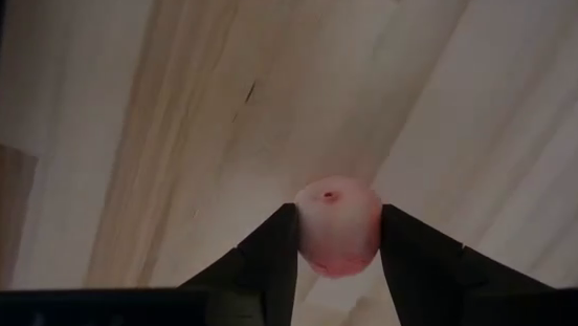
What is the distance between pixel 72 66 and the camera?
109 millimetres

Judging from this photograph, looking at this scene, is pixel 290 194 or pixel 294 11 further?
pixel 290 194

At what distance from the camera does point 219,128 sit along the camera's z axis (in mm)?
117

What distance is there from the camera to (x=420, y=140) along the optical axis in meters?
0.121

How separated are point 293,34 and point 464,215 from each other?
97mm

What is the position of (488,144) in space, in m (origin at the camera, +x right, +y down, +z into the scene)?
(0.074, -0.007, 0.122)

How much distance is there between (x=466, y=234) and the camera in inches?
5.37

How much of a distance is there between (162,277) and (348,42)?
11.4 centimetres

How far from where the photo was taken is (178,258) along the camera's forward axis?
0.448 ft

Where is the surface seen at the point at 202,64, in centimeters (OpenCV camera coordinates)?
(-2.7, -3.1, 10.9)

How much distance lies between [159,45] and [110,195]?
57mm

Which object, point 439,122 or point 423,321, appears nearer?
point 423,321

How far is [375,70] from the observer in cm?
11.1

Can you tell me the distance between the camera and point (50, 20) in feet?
0.341

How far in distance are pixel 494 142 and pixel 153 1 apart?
12.5 centimetres

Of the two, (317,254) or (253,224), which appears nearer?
(317,254)

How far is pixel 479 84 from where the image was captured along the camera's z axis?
0.373 ft

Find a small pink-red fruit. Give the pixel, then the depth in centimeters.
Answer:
[336,226], 9.6 centimeters
